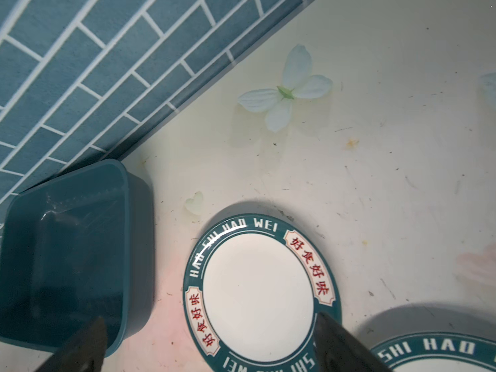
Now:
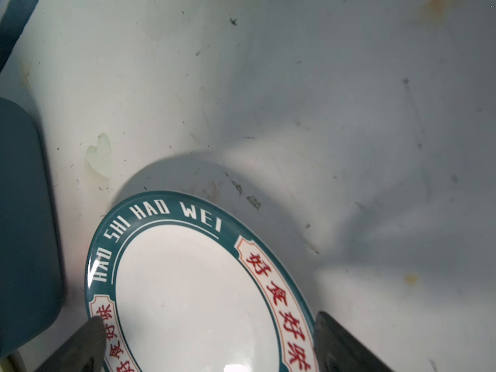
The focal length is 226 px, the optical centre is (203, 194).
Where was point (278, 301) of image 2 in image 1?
[308, 261]
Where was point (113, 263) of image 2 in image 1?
[203, 263]
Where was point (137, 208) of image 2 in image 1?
[226, 225]
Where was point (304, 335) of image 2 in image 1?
[324, 273]
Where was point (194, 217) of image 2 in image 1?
[260, 226]
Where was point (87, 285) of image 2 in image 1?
[185, 281]
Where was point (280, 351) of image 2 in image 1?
[312, 289]
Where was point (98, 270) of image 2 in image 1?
[194, 269]
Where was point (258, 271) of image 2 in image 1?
[296, 248]
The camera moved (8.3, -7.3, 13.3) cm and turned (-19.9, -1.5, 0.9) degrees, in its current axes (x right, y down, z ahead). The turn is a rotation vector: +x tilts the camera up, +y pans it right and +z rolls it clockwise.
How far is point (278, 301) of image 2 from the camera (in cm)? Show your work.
Match in image 1: (308, 261)
Lens distortion: small, but non-square pixels can throw off triangulation
Estimated depth: about 11.8 cm
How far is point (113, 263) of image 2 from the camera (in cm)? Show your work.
Match in image 1: (203, 263)
Lens distortion: small
With the camera's turn undone = (203, 263) rotated by (19.9, 1.5, -0.9) degrees = (209, 182)
Parallax in x = 209 - 113 = 96 px
Pixels from centre = 209 - 203 = 6 px
Depth = (focal length * move right - pixels from centre * move ahead) / parallax = (226 * 8.3 - 6 * 13.3) / 96 = (1875.8 - 79.8) / 96 = 1796 / 96 = 18.7 cm
